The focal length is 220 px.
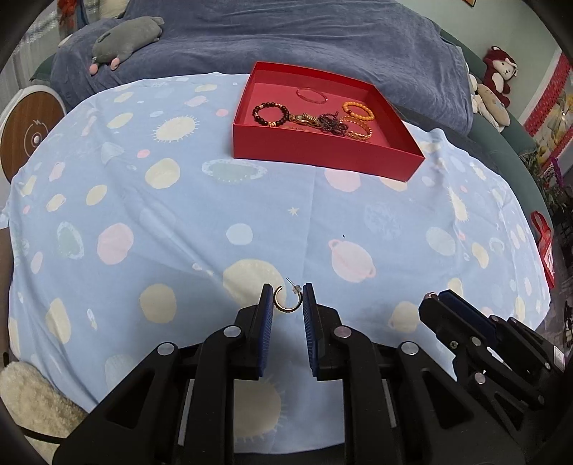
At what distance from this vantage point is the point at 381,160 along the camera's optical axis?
24.4 centimetres

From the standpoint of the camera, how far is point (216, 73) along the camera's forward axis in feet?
1.223

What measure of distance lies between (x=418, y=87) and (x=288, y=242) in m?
1.107

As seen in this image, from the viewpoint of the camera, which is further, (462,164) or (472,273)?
(462,164)

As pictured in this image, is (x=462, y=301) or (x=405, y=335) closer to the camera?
(x=462, y=301)

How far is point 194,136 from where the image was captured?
0.255 metres

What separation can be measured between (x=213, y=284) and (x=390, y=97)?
3.343 ft

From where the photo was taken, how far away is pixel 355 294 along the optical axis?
0.185 metres

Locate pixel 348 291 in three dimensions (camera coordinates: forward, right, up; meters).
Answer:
(0.185, 0.055, -0.052)

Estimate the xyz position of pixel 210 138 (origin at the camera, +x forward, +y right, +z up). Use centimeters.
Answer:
(25.7, -10.0, 12.3)

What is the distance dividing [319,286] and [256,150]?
0.159 metres

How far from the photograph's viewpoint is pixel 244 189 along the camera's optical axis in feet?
0.730

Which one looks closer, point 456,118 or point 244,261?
point 244,261

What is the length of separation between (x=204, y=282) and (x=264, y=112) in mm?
265

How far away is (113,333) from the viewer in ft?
0.421

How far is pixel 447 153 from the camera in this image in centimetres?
35.7

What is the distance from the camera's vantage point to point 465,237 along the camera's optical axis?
247 millimetres
